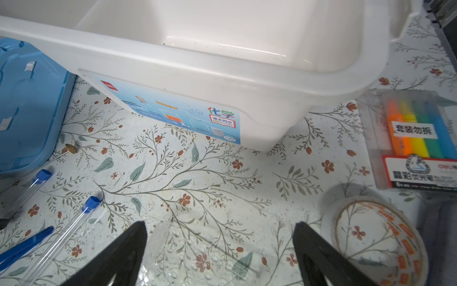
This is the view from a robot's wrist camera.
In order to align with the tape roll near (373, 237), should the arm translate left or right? Easy: right.
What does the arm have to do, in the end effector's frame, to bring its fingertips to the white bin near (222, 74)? It's 3 millimeters to the right, 78 millimeters up and 33 millimeters forward in the gripper's frame.
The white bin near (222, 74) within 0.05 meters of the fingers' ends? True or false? false
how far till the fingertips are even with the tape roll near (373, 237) About 58 millimeters along the axis.
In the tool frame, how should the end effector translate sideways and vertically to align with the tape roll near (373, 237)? The sideways and vertical offset from the gripper's axis to the tape roll near (373, 237) is 186 millimeters to the right and 98 millimeters down.
